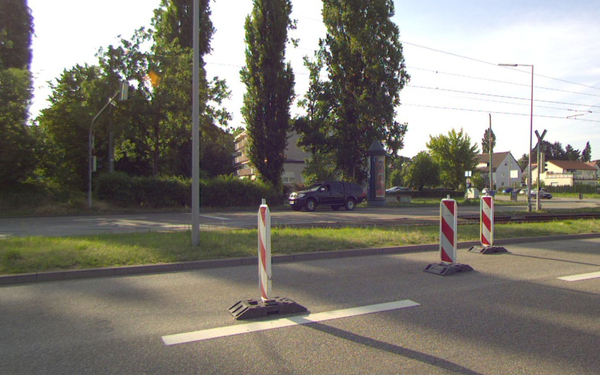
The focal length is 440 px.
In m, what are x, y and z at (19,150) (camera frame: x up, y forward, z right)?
(1.87, 23.83, -14.58)

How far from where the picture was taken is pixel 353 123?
4365 cm

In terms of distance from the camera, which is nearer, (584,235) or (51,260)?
(51,260)

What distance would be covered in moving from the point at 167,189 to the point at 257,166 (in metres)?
17.4

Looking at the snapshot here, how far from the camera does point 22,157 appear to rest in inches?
948

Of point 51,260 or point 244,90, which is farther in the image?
point 244,90

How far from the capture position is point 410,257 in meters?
8.21

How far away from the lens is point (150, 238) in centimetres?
914

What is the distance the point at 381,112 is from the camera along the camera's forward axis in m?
40.8

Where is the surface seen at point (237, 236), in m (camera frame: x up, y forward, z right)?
(-1.01, 9.59, -1.33)

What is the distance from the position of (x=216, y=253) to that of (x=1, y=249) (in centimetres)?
347

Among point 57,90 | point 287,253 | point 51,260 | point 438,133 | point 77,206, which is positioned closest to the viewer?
point 51,260

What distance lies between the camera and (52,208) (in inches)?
919

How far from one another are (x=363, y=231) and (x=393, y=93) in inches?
1331

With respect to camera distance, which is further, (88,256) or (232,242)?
(232,242)

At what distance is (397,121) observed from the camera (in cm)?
4398

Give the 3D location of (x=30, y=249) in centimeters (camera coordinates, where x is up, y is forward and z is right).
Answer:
(-105, 804, -471)

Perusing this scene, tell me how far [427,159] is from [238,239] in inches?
2240

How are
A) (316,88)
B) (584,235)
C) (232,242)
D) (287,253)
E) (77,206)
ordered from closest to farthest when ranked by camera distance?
(287,253), (232,242), (584,235), (77,206), (316,88)

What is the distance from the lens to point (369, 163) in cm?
3553

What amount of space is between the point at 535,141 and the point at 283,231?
20.8 meters

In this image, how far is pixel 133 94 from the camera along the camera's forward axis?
2456 cm

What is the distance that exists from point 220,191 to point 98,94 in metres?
9.16
